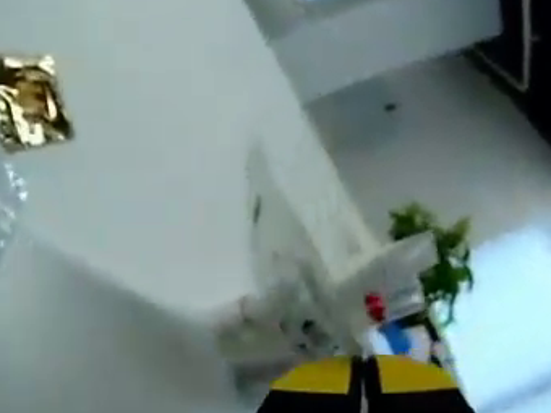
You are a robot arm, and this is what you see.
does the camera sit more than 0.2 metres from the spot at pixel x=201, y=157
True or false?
True.
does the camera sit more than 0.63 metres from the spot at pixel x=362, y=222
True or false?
True.
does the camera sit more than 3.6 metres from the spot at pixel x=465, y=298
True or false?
False.
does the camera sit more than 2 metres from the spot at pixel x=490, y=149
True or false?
True.
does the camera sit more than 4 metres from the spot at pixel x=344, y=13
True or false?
False.
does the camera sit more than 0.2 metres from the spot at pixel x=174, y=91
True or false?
True.
